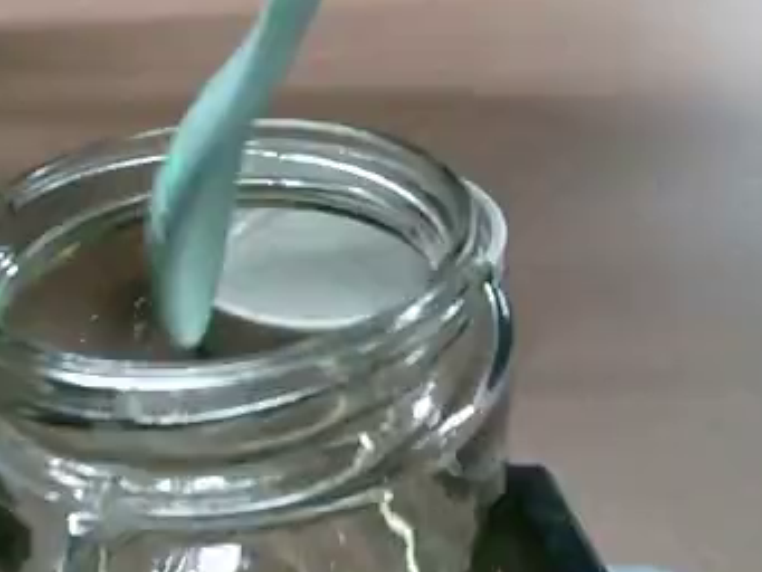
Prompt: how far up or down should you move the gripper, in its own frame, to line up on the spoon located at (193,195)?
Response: up by 0.050 m

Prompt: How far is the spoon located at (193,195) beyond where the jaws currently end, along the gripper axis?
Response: around 0.010 m

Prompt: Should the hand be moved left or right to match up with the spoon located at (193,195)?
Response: left

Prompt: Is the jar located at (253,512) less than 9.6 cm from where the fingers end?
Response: yes

